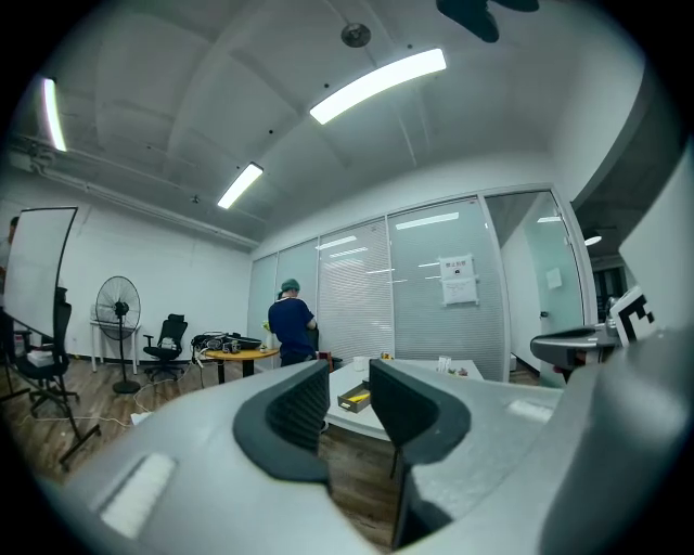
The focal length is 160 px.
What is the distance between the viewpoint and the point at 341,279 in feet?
6.80

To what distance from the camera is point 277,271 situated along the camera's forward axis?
9.295ft

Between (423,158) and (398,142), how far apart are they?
0.50 meters

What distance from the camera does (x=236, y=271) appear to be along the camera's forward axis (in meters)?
3.20

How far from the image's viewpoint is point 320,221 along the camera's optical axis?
8.003ft

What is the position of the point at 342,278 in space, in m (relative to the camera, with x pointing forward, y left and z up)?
(2.066, 0.096, 0.021)

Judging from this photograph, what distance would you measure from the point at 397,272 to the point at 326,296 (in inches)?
38.28

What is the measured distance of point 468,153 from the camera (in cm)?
139.5

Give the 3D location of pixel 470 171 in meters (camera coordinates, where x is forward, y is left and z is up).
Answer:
(1.385, -1.344, 1.210)

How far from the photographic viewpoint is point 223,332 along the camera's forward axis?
8.971 feet

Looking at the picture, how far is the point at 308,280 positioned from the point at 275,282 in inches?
32.92

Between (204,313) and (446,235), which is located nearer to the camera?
(446,235)

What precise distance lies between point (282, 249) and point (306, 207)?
872 mm

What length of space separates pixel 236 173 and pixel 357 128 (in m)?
2.23

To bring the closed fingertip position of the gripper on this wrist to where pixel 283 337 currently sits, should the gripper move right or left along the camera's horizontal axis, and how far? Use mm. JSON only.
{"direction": "left", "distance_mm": 565}

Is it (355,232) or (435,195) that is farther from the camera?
(355,232)

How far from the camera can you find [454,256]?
1418mm

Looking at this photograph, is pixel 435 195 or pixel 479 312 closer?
pixel 479 312

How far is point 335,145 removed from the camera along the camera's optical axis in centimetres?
198.2

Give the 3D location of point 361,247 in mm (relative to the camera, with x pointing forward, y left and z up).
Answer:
(1992, -147, 397)

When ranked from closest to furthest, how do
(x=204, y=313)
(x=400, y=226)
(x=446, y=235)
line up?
(x=446, y=235), (x=400, y=226), (x=204, y=313)

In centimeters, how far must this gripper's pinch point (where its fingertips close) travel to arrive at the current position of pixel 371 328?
173.2

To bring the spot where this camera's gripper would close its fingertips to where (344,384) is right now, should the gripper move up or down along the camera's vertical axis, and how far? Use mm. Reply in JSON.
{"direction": "down", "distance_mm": 578}

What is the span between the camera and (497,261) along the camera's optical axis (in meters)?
1.19

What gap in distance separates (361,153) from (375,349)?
2698 mm

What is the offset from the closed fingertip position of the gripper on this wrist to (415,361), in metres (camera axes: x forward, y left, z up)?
(1.154, -0.559, -0.650)

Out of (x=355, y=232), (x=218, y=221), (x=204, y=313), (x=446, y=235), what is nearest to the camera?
(x=446, y=235)
